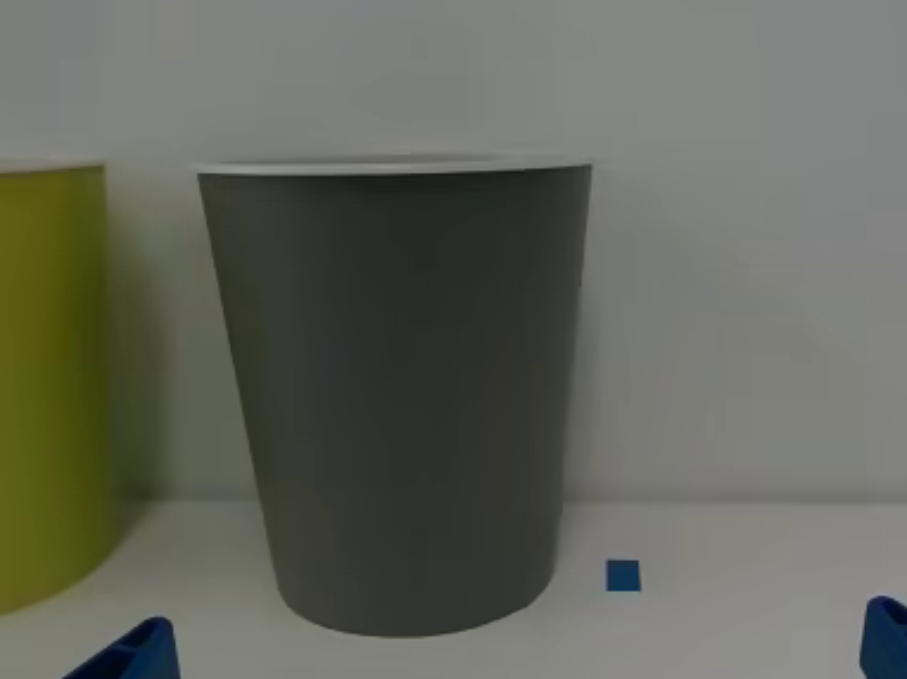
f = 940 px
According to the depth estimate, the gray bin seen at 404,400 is 41.5 cm from the camera.
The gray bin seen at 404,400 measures 16.2 cm across.
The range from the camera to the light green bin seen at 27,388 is 46.2 cm.
